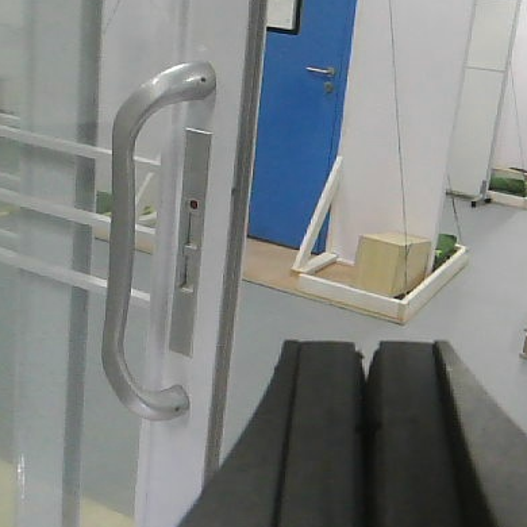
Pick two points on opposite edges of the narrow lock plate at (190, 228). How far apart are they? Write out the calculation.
True span ≈ 21.3 cm
Edges: (180, 353), (199, 130)
Span in the image = √((199 − 180)² + (353 − 130)²) = 224 px
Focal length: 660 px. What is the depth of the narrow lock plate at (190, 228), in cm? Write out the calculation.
Distance = focal length × true span ÷ span in the image = 660 × 21.3 ÷ 224 = 62.8 cm
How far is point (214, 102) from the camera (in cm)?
57.1
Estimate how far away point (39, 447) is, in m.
0.765
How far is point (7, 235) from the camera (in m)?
0.729
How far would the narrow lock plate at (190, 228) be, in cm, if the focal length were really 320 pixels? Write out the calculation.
Distance = focal length × true span ÷ span in the image = 320 × 21.3 ÷ 224 = 30.4 cm
